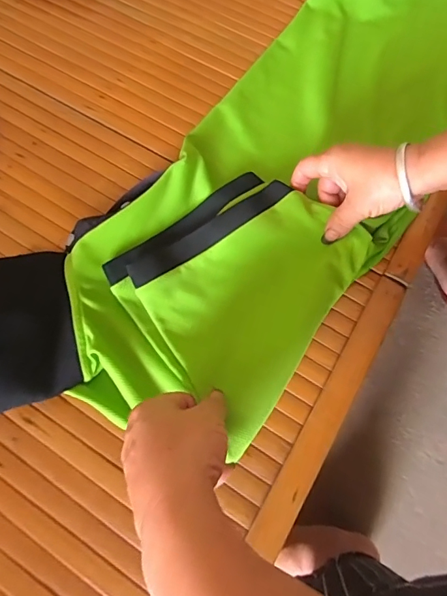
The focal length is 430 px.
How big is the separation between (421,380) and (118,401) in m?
0.500

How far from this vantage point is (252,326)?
372mm

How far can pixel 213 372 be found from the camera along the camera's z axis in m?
0.359

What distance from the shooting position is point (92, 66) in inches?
19.21

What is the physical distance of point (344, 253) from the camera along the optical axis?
374mm

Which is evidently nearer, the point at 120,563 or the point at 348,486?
the point at 120,563

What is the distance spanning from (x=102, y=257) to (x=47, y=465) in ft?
0.551

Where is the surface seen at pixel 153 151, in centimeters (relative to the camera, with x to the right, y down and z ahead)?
(-7.2, -16.1, 44.9)

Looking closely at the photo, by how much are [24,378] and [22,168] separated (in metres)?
0.224

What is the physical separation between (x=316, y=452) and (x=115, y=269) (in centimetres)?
22.4

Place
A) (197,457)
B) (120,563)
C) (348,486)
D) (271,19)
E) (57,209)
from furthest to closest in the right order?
1. (348,486)
2. (271,19)
3. (57,209)
4. (120,563)
5. (197,457)

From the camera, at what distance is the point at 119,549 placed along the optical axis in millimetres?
355

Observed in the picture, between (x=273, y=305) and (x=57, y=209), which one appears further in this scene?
(x=57, y=209)

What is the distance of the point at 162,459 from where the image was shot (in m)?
0.259

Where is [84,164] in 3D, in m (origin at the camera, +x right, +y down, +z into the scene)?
(-0.141, -0.143, 0.448)

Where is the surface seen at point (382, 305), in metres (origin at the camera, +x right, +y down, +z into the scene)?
(0.146, 0.003, 0.379)

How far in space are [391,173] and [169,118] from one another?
0.858 feet

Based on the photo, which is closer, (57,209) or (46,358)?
(46,358)

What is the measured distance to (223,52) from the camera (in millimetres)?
487

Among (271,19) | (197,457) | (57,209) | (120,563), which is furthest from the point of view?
(271,19)

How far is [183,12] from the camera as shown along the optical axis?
0.509 m

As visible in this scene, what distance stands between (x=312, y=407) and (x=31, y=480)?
223 millimetres

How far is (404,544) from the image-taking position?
1.995 feet
